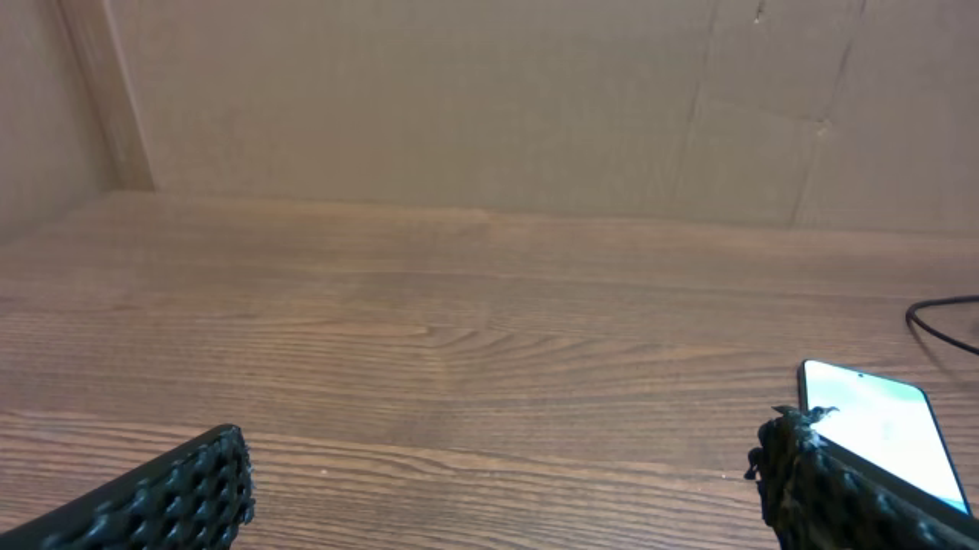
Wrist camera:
depth at the phone:
12.4 inches.
required lateral move for the phone:
Right.
